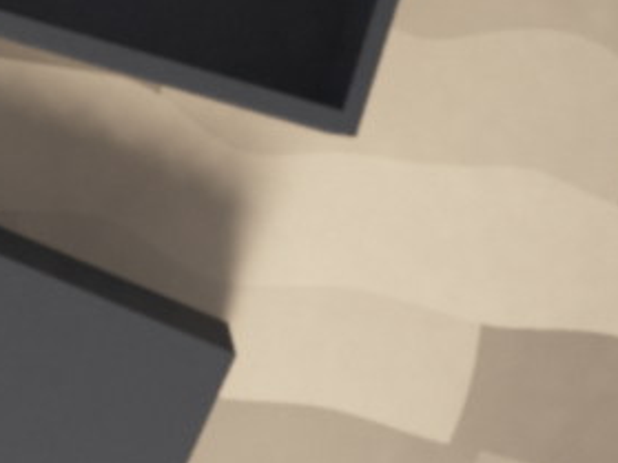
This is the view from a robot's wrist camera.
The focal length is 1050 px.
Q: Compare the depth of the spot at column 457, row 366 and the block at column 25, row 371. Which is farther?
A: the spot at column 457, row 366
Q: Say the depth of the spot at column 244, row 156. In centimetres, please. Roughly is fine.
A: ~31 centimeters
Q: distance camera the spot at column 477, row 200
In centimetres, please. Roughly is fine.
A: ~32 centimeters
